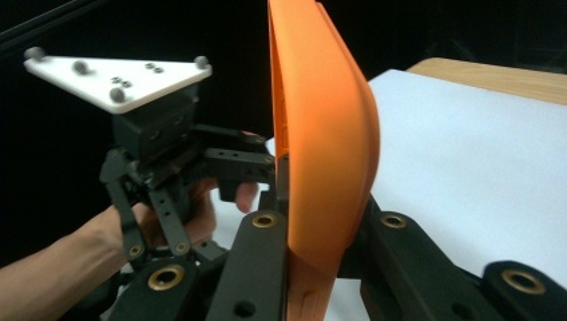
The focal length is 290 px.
camera to the case at (320, 146) distance pls
Answer: 2.2 inches
Where along the depth axis is the spot at (444, 52), counting from the camera?
Answer: 53.6 inches
Given the spot at (131, 224) and the spot at (431, 48), return the one farther from the camera.
Answer: The spot at (431, 48)
